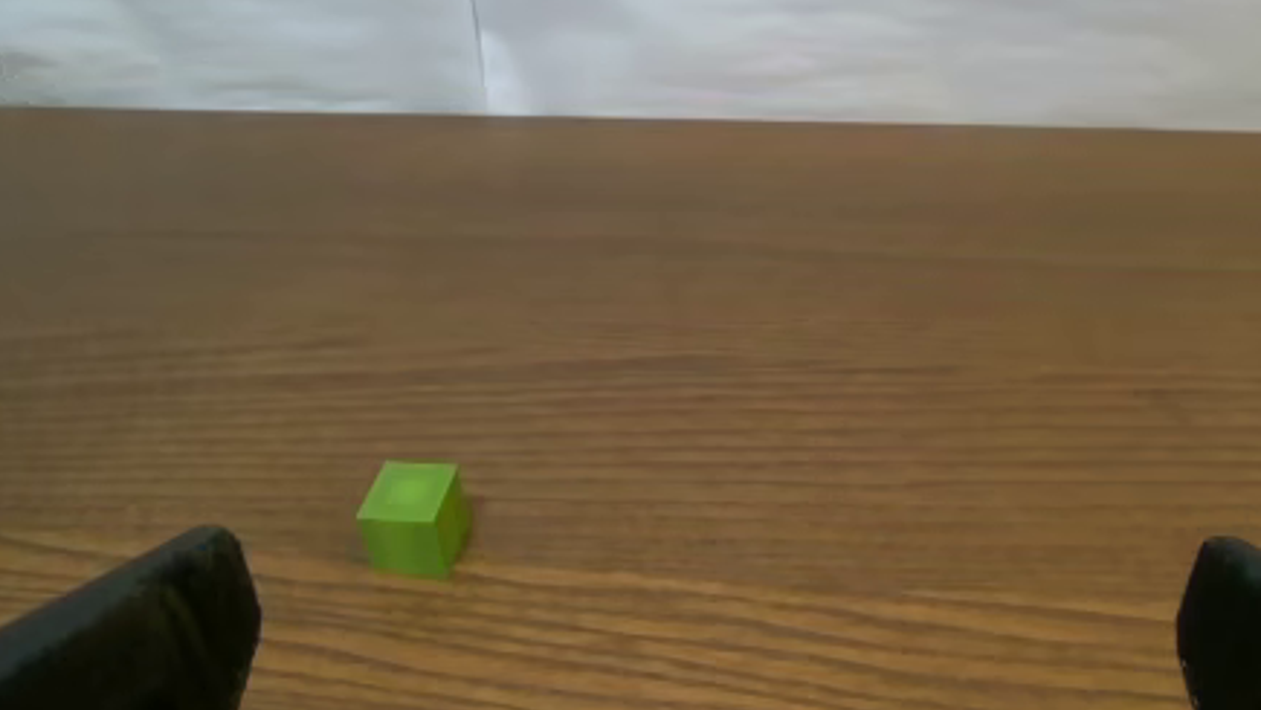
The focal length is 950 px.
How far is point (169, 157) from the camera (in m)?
0.601
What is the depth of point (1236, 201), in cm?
52.1
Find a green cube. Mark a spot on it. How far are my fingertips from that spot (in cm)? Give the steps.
Where the fingertips would meet: pixel (714, 585), depth: about 9.9 cm
Green cube: pixel (415, 514), depth: about 30.6 cm
Forward = object depth - fingertip depth = 30.6 - 9.9 = 20.7 cm
Right of the fingertips: about -9.6 cm
Down from the fingertips: about 4.1 cm
Straight-line distance = sqrt(forward^2 + right^2 + down^2) = sqrt(20.7^2 + (-9.6)^2 + 4.1^2) = 23.2 cm
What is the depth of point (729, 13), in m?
0.596
